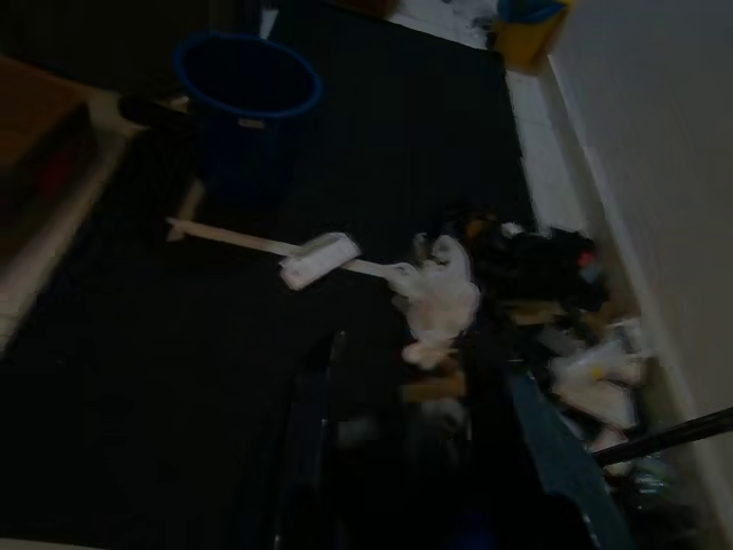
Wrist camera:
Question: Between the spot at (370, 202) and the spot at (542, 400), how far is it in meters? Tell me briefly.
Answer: My estimate is 0.99 m.

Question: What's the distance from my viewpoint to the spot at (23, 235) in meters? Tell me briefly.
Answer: It's roughly 0.78 m from the lens.

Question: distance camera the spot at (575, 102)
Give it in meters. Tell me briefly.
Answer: 1.42 m, roughly.

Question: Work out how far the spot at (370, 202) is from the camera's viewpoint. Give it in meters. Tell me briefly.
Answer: Close to 1.05 m.

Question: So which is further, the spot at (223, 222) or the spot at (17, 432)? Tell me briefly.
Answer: The spot at (223, 222) is more distant.

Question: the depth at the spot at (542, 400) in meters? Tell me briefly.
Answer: It's roughly 0.08 m from the lens.

